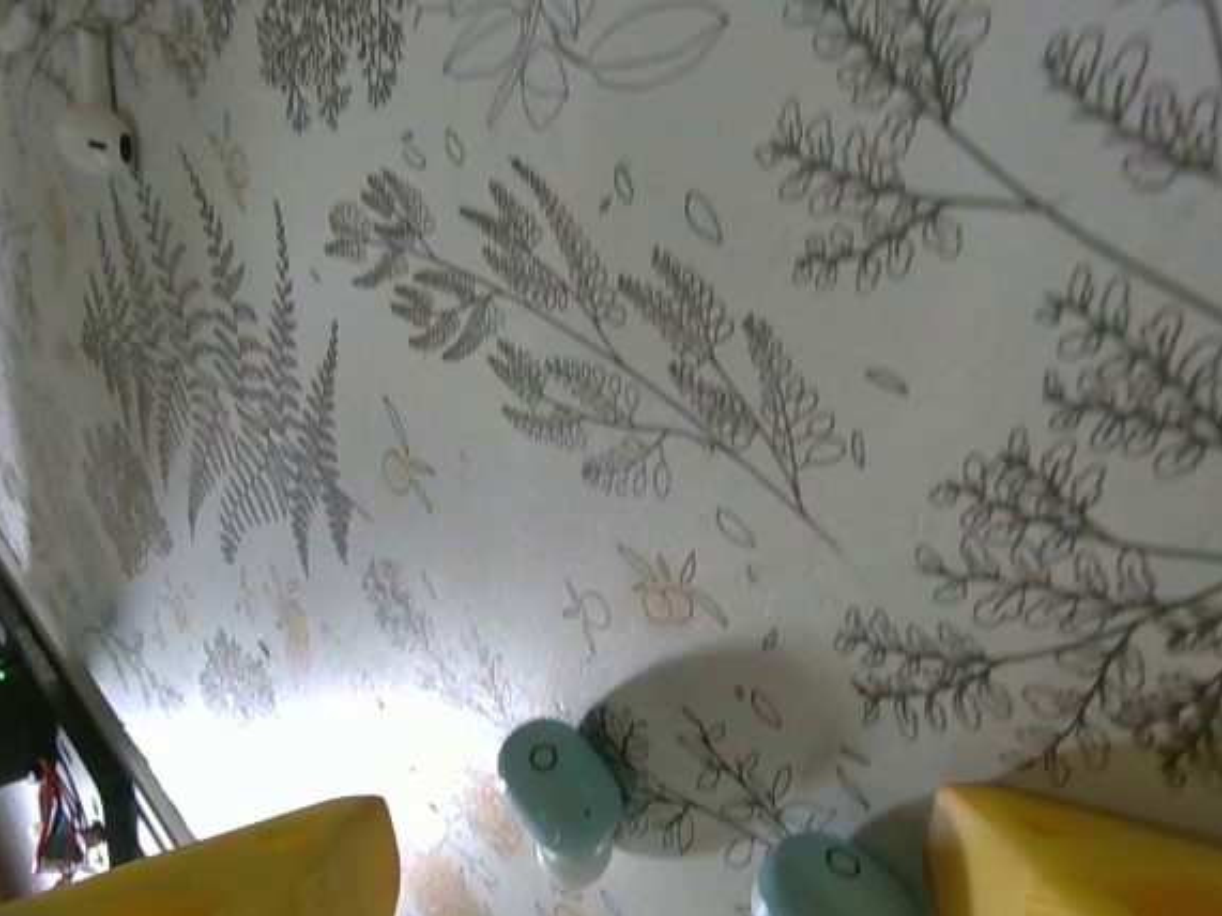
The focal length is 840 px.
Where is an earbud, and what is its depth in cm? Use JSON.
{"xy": [559, 786], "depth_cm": 12.2}
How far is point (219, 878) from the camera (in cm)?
7.2
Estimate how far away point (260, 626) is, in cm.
21.3
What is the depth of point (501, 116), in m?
0.12
